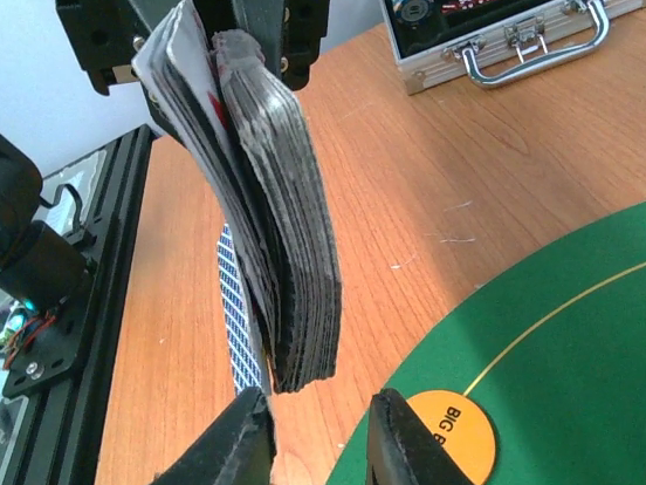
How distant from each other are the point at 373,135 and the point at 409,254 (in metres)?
0.145

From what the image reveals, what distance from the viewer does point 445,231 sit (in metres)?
0.289

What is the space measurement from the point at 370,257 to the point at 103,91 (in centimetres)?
18.0

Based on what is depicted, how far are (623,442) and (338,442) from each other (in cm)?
12.1

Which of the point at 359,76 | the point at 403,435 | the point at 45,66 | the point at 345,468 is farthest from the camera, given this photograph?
the point at 45,66

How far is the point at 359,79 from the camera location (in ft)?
1.556

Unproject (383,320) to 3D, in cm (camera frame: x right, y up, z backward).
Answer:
(3.5, -4.5, -26.3)

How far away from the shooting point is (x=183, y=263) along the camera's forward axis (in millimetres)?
381

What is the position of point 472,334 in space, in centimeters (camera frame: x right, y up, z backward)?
(7.6, -4.7, -23.3)

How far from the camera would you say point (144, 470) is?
0.258 meters

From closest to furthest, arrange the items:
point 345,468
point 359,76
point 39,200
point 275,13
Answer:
point 275,13, point 345,468, point 39,200, point 359,76

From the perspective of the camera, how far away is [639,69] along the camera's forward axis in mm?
317

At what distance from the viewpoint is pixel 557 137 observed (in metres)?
0.305

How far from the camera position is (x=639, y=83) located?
1.011ft

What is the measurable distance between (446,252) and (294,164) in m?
0.220

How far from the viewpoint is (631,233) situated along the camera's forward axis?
0.235 meters

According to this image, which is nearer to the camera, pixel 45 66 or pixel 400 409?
pixel 400 409

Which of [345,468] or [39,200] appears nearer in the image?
[345,468]

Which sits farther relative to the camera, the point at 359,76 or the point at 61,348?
the point at 359,76

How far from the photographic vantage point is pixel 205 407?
27.2 centimetres

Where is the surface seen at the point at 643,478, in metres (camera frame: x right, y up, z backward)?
(0.118, -0.087, -0.167)

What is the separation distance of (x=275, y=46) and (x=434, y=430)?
17.1 centimetres

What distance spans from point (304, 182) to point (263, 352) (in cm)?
3.8
